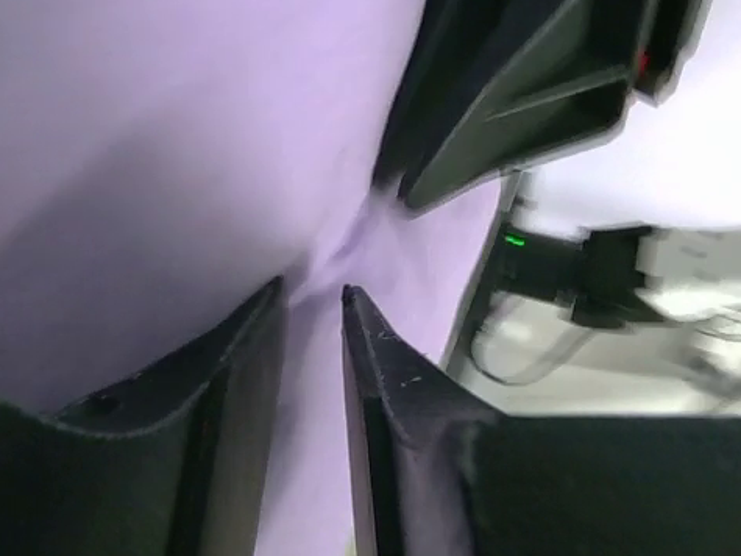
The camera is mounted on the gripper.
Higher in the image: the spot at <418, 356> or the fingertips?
The fingertips.
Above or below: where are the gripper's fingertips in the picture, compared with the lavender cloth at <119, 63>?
Below.
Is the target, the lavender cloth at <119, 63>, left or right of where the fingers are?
Left.
